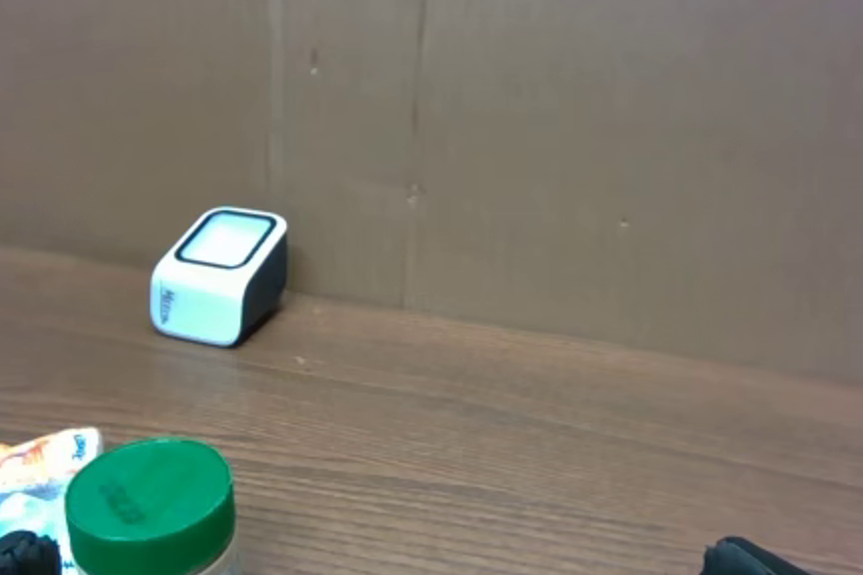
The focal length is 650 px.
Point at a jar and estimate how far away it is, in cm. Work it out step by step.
Position in the image: (151, 493)
Endpoints: (79, 568), (235, 553)
Apparent size = sqrt((235 - 79)**2 + (568 - 553)**2) = 157 px
Physical size ~ 5.8 cm
Distance from the camera = focal length * physical size / apparent size = 650 * 5.8 / 157 = 24.0 cm
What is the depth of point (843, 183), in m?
0.502
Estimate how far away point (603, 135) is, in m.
0.540
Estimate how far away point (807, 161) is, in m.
0.503
